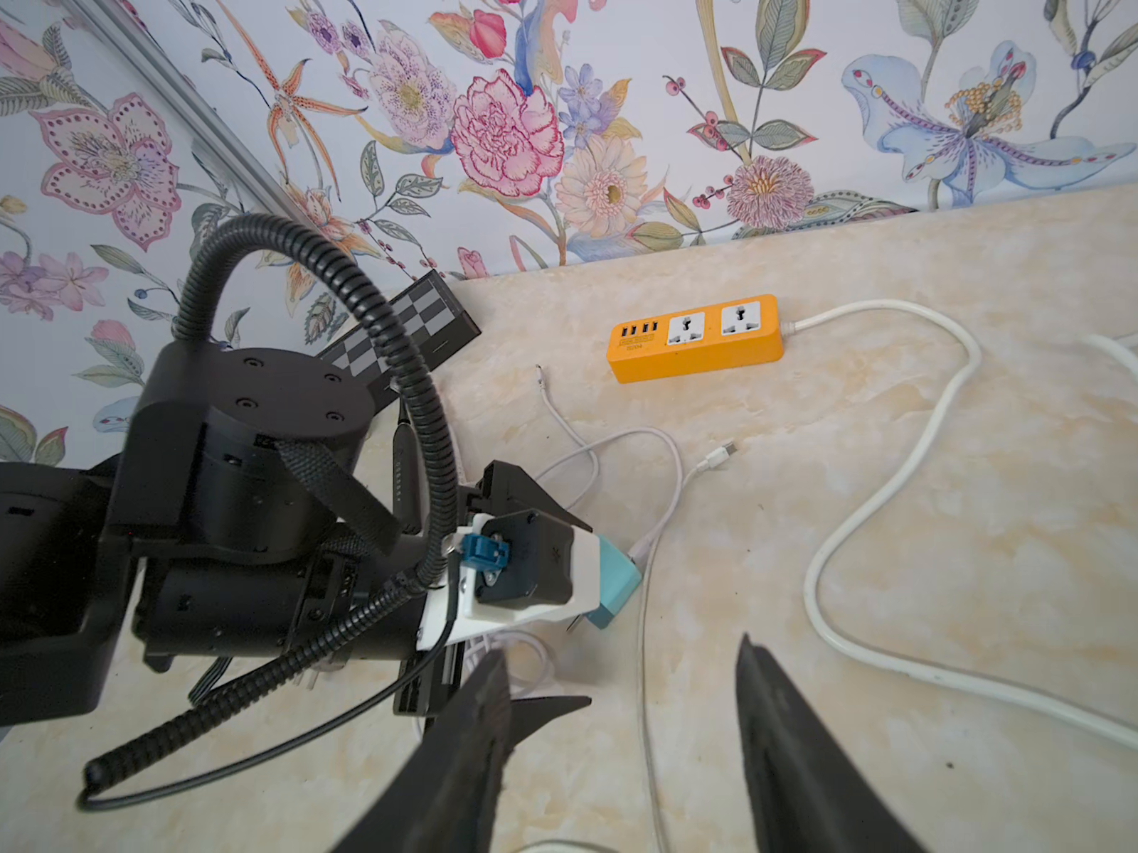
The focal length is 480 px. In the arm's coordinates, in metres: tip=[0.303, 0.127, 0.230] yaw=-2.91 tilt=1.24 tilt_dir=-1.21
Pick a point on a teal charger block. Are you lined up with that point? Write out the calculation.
Teal charger block: pixel (619, 573)
Where the gripper would land if it went straight down: (779, 811)
Gap right in the picture ≈ -0.080 m
Gap up in the picture ≈ 0.119 m
Picture right, in the arm's axes = (cos(yaw), sin(yaw)) = (cos(-2.91), sin(-2.91)) = (-0.973, -0.230)
Picture up, in the arm's axes = (-sin(yaw), cos(yaw)) = (0.230, -0.973)
Move = gap right × picture right + gap up × picture up = -0.080 × (-0.973, -0.230) + 0.119 × (0.230, -0.973) = (0.105, -0.097) m
New position = tip + move = (0.303, 0.127) + (0.105, -0.097) = (0.408, 0.030) m
Distance to move = √(0.105² + (-0.097)²) = 0.143 m
Lined up (within 0.02 m)? 0.143 ≥ 0.02, so no
